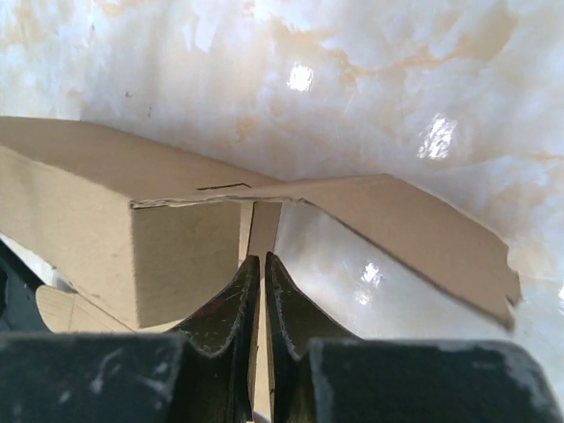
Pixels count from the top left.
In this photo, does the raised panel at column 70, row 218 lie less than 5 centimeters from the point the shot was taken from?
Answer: No
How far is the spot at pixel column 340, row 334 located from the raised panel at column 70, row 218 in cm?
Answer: 10.9
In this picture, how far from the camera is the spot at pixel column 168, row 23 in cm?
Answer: 21.0
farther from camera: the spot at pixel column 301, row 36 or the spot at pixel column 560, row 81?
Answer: spot at pixel column 301, row 36
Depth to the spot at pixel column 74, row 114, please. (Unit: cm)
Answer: 27.1
